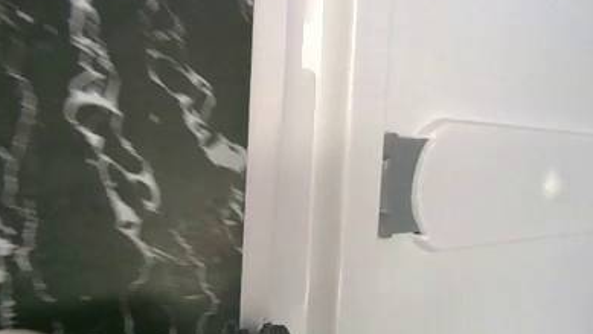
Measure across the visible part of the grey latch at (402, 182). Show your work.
Actual span ≈ 2.6 cm
Edges: (398, 232), (406, 138)
Apparent span = √((406 − 398)² + (232 − 138)²) = 94 px
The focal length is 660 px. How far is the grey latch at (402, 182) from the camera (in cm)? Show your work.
Depth = focal length × actual span ÷ apparent span = 660 × 2.6 ÷ 94 = 18.3 cm
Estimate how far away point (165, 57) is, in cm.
34.4
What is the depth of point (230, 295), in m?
0.347
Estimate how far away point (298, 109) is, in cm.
16.5
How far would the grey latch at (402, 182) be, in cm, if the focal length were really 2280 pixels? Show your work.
Depth = focal length × actual span ÷ apparent span = 2280 × 2.6 ÷ 94 = 63.1 cm
